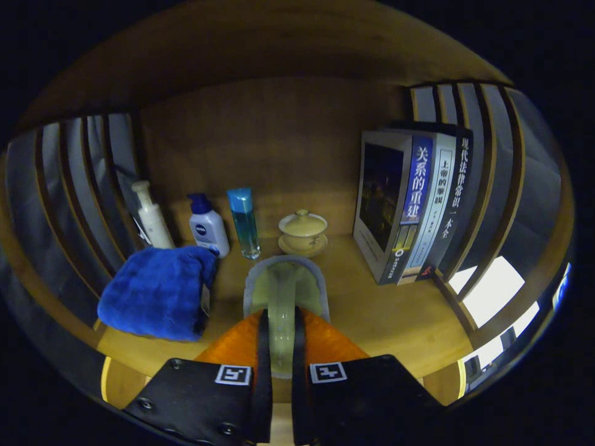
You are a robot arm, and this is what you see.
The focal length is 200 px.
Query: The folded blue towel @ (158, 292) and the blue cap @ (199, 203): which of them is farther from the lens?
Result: Of the folded blue towel @ (158, 292) and the blue cap @ (199, 203), the one sitting further away is the blue cap.
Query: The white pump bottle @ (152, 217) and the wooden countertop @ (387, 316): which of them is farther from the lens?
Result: Of the white pump bottle @ (152, 217) and the wooden countertop @ (387, 316), the one sitting further away is the white pump bottle.
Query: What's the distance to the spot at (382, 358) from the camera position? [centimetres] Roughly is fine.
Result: The distance between the lens and the spot at (382, 358) is 6 cm.
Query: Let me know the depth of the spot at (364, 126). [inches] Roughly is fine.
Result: The camera sees the spot at (364, 126) at a depth of 13 in.
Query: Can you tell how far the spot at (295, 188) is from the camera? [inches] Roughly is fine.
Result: The depth of the spot at (295, 188) is 15 in.
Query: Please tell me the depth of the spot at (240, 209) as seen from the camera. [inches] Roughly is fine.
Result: In camera coordinates, the spot at (240, 209) has a depth of 12 in.
